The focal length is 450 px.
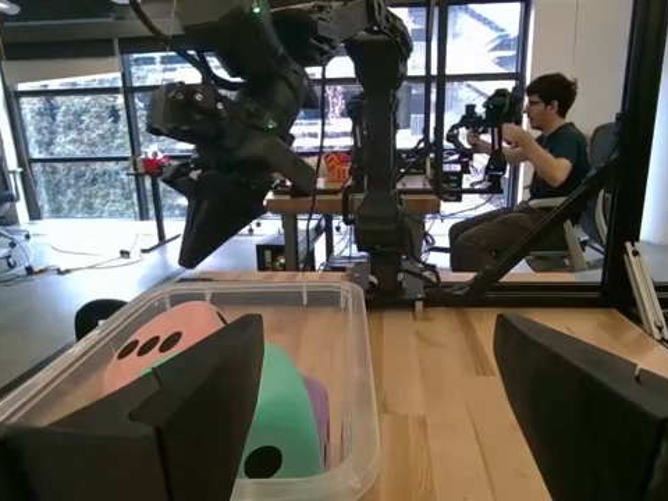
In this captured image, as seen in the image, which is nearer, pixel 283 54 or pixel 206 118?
pixel 206 118

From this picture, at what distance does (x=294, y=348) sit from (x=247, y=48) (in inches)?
15.16

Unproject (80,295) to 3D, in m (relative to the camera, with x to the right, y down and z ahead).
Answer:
(-1.867, 0.333, 3.332)

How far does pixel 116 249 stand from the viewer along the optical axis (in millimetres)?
4203

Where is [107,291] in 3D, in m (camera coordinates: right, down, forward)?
(-1.699, 0.309, 3.407)

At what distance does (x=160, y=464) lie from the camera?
5.8 centimetres

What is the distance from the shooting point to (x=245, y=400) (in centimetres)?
9.1

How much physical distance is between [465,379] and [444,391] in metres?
0.037

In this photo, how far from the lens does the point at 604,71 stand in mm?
3763

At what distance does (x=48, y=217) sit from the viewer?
4675mm

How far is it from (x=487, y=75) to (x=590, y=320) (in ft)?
12.761

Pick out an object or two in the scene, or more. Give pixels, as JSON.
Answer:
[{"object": "seated person", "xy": [542, 153]}]

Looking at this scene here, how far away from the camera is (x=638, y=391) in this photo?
0.065 meters

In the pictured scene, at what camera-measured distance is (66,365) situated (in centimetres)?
29.2

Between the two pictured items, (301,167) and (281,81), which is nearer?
(301,167)

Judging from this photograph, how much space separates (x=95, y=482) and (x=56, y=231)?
17.542ft

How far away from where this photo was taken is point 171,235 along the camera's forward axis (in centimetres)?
452.7
